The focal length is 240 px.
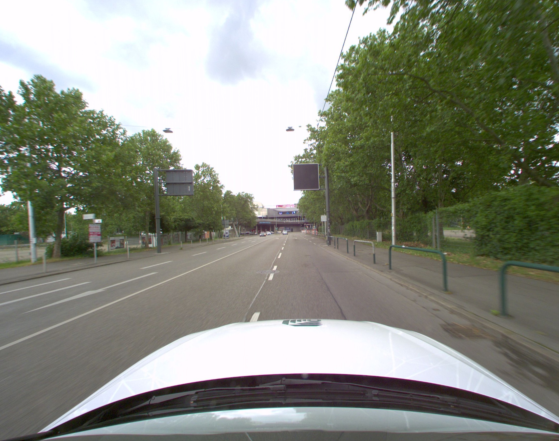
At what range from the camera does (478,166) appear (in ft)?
56.9

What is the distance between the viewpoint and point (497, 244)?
7668 mm

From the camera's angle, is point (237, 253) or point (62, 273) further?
point (237, 253)

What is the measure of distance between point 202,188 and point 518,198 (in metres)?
41.9

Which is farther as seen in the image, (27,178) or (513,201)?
(27,178)

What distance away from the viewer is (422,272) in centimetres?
705

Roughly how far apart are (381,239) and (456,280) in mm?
16332

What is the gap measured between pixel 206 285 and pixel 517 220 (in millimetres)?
9928

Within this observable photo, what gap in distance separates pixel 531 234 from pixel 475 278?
289 cm

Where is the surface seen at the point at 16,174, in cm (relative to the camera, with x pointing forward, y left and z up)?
(1502, 1497, 254)

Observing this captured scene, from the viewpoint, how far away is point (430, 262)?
8640 mm

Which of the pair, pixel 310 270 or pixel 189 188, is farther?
pixel 189 188

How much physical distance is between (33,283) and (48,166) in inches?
341

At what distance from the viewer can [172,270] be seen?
1096 cm

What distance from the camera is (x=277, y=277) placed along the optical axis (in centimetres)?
781

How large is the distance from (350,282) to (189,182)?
20.0 metres

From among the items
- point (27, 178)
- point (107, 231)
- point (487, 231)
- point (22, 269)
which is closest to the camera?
point (487, 231)

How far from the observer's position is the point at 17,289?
8.82m

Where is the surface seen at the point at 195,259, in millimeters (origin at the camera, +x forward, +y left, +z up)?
(14795, 5052, -2386)

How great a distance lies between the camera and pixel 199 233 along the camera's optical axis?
4365 cm

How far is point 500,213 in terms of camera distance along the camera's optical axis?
783 cm

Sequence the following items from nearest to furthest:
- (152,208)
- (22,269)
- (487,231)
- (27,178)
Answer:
(487,231) → (22,269) → (27,178) → (152,208)

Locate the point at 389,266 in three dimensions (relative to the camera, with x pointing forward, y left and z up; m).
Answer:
(8.08, -3.92, -1.60)
